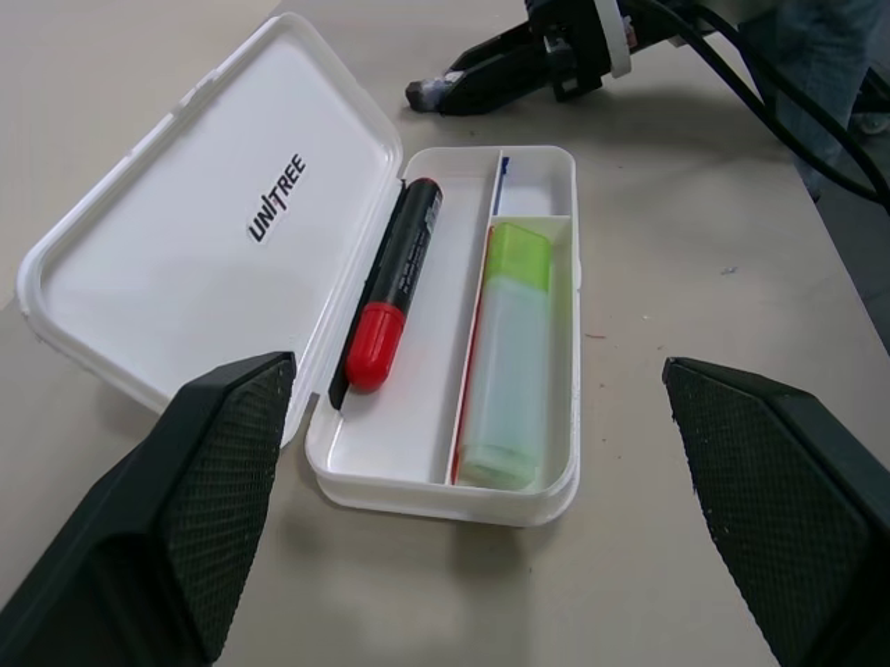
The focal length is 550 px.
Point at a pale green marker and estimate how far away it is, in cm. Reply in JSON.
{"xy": [505, 427], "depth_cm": 17.0}
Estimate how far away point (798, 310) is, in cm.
20.5
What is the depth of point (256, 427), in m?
0.084
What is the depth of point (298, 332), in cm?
19.4
